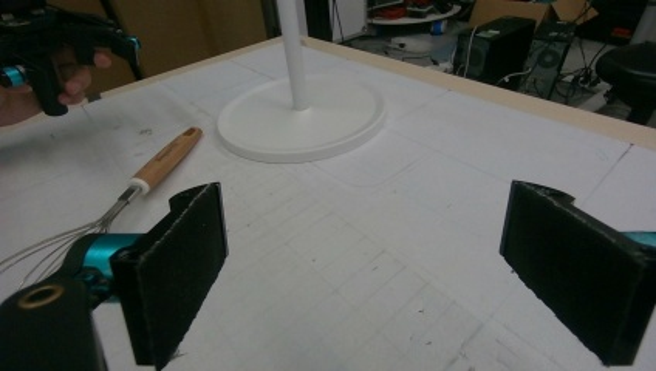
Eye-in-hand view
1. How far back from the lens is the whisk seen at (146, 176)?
31.1 cm
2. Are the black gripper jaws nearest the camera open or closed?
Open
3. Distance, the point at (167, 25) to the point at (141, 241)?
195.0 cm
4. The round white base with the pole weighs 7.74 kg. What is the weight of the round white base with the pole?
7.74 kg
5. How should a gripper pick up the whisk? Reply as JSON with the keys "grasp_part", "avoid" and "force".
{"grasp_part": "handle", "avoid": "thin wires", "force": "gentle but firm"}
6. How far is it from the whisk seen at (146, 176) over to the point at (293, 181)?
13.6 cm
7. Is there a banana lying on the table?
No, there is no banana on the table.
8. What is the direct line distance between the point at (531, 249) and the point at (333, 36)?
250.6 cm
